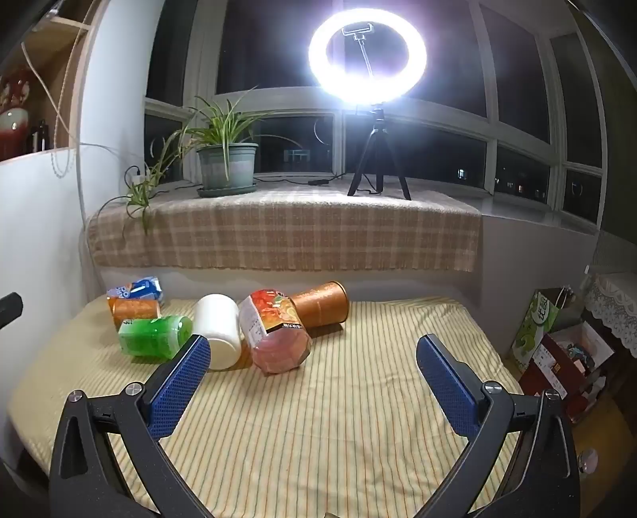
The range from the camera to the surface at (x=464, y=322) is 383 mm.
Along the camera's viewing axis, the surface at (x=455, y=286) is 480 mm out.
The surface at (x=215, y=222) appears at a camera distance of 426 mm.
